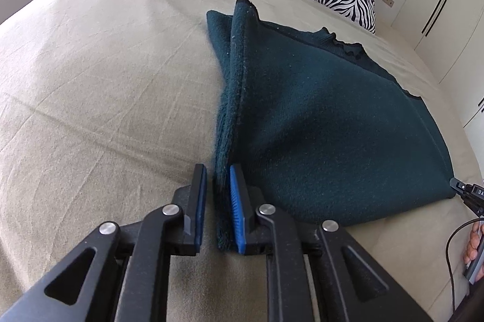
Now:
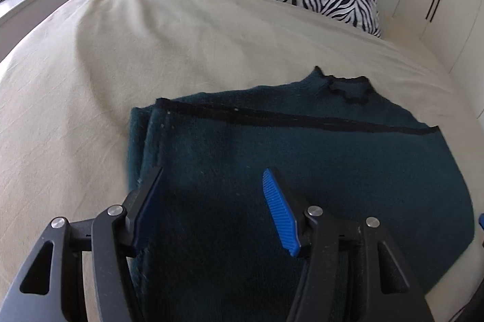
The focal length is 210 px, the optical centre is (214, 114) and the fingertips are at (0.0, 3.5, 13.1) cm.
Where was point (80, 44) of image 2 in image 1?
out of view
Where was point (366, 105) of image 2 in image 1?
[359, 60]
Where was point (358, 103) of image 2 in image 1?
[353, 56]
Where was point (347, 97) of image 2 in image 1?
[346, 51]
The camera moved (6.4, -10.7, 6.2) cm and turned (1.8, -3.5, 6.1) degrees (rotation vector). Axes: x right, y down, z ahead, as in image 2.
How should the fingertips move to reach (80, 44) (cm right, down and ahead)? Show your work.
Same point in image 1: out of view, so can't triangulate
Estimated depth ~ 24.3 cm
Right of the camera ~ -19.1 cm
Down from the camera ~ -10.1 cm
From the fingertips = (right, down, depth) - fingertips = (-19.1, -10.1, 24.3) - (0.0, 3.5, 13.1) = (-19.1, -13.6, 11.2) cm
Between the fingers? no
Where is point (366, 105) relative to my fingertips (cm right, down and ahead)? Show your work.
Same point in image 1: (359, 60)
Lens distortion: too large to triangulate
Estimated depth ~ 23.3 cm
Right of the camera ~ 20.9 cm
Down from the camera ~ -1.2 cm
From the fingertips = (right, down, depth) - fingertips = (20.9, -1.2, 23.3) - (0.0, 3.5, 13.1) = (20.9, -4.7, 10.2) cm
Between the fingers? no
